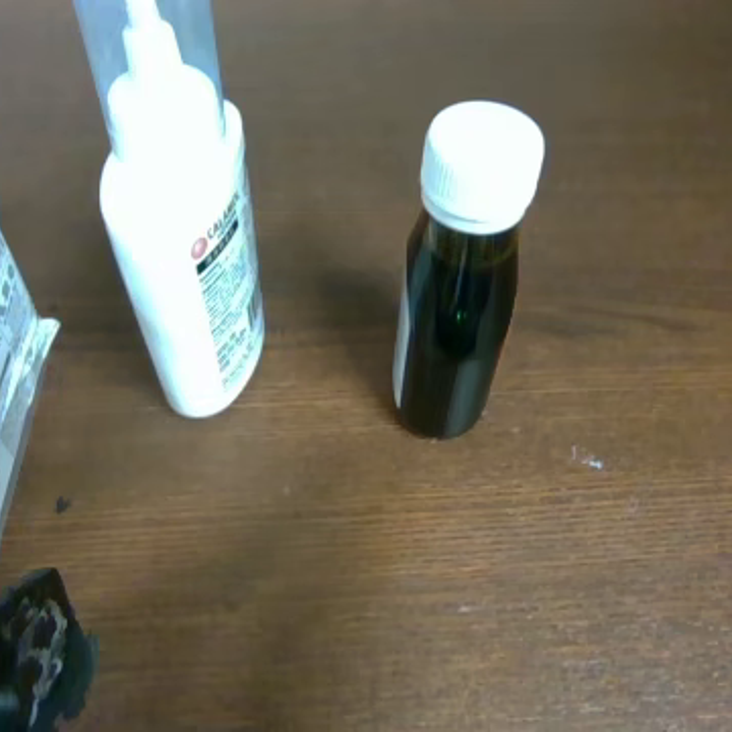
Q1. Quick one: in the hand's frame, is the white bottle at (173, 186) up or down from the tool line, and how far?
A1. up: 0.043 metres

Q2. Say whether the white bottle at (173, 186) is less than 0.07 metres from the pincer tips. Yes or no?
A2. no

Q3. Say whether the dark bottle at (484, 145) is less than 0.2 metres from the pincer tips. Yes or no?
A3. yes

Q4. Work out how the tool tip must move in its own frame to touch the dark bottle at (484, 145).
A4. right: 0.024 metres, up: 0.052 metres, forward: 0.100 metres

